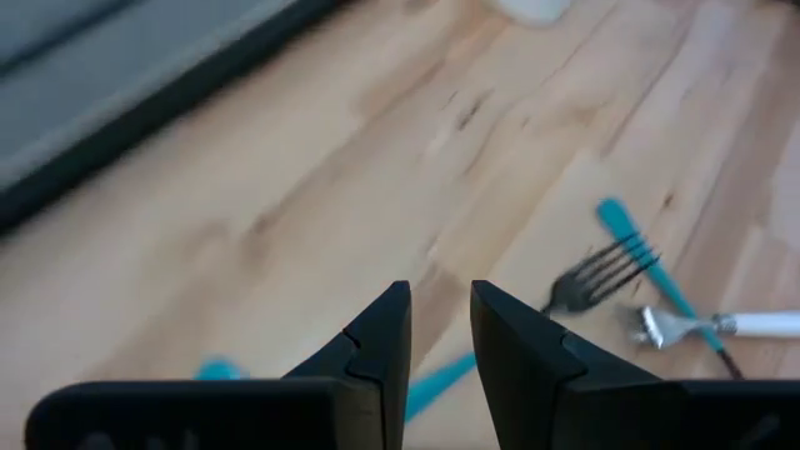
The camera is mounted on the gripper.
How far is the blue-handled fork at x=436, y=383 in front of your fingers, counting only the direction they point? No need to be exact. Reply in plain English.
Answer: Roughly 0.08 m.
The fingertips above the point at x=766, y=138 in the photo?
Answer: No.
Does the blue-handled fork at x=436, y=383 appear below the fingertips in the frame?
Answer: Yes.
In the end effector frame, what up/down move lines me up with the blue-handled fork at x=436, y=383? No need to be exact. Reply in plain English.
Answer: I'd say 0.10 m down.
